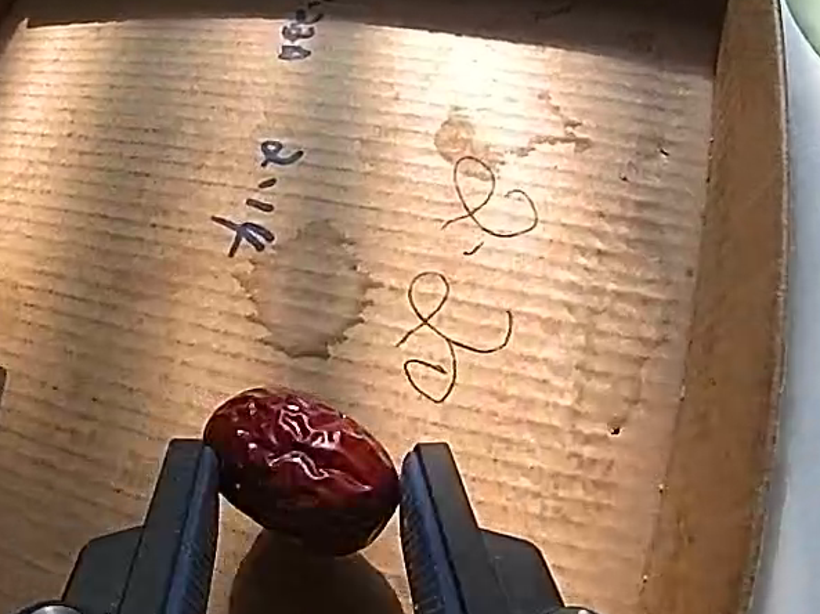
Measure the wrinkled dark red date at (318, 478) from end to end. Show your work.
True span ≈ 3.1 cm
Edges: (213, 413), (387, 522)
Apparent span = sqrt((387 - 213)^2 + (522 - 413)^2) = 205 px
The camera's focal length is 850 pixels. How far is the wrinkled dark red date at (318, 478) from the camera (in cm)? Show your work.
Distance from the camera = focal length * true span / apparent span = 850 * 3.1 / 205 = 12.9 cm
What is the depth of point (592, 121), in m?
0.16
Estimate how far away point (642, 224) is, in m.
0.15
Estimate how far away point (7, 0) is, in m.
0.23
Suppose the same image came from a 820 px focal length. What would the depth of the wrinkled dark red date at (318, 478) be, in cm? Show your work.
Distance from the camera = focal length * true span / apparent span = 820 * 3.1 / 205 = 12.4 cm
